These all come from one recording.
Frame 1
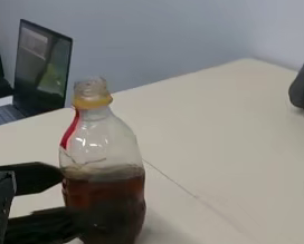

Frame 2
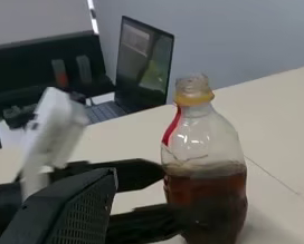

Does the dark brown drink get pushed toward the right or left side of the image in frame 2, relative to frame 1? right
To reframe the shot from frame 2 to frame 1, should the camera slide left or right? right
